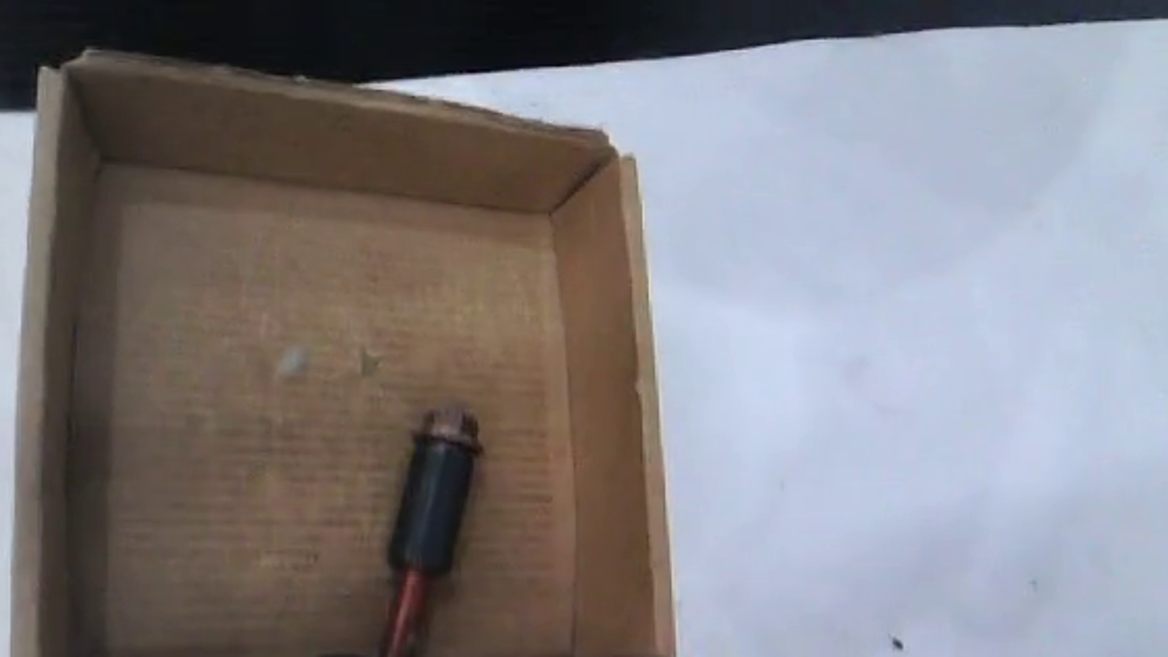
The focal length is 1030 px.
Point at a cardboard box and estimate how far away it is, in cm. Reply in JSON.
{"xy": [614, 418], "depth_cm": 28.9}
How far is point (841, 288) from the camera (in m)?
0.363
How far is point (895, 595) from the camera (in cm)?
34.0
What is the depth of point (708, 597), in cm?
31.6
